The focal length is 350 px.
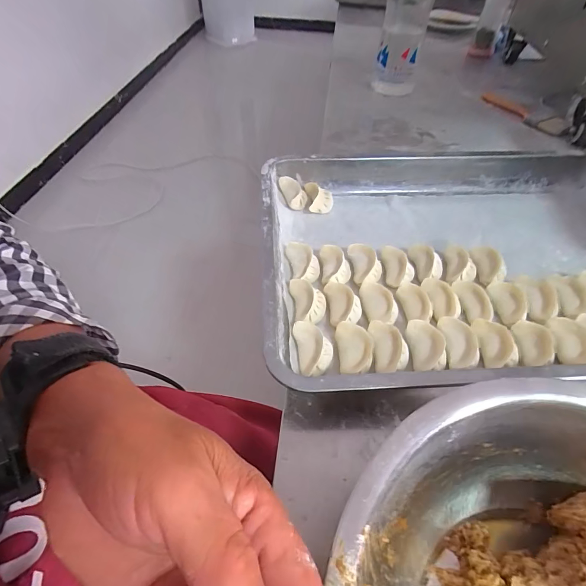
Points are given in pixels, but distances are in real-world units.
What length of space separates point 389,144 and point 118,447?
659 mm

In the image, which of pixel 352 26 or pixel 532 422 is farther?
pixel 352 26

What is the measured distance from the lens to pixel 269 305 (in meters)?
0.32

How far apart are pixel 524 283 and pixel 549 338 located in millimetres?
73

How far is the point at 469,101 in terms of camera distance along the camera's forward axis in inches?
28.77

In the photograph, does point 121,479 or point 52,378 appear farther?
point 52,378

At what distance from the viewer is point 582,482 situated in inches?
9.73

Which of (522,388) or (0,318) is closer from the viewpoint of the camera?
(0,318)

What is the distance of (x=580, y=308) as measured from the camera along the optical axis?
35.5cm

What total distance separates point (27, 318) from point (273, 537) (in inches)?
6.92

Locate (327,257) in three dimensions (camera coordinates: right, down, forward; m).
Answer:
(0.040, -0.041, 0.404)

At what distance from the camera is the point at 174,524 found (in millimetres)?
107

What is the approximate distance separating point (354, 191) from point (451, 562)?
0.43 metres

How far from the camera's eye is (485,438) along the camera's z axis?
0.24m

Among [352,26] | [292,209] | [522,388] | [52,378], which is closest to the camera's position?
[52,378]

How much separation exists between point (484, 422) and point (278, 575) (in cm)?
17.2

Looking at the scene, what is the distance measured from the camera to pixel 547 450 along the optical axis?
246 mm

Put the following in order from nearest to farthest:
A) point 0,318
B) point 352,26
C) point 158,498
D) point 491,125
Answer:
point 158,498 → point 0,318 → point 491,125 → point 352,26

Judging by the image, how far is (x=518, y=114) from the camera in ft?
2.31

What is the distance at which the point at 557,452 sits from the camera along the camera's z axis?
0.25 metres

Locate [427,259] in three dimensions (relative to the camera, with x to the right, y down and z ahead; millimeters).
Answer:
(152, -38, 398)

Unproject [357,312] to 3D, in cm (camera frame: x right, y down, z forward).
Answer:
(6.5, 1.9, 35.3)

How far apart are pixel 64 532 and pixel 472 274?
39.9 centimetres
